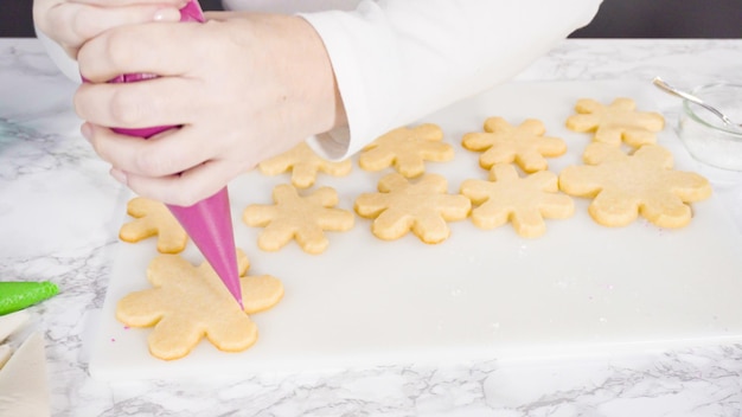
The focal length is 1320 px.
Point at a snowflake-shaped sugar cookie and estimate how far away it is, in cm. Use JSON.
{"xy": [196, 307], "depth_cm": 71.3}
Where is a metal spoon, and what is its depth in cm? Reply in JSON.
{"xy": [695, 101], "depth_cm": 86.7}
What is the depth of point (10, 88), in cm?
93.3
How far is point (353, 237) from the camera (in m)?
0.778
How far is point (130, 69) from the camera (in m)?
0.601
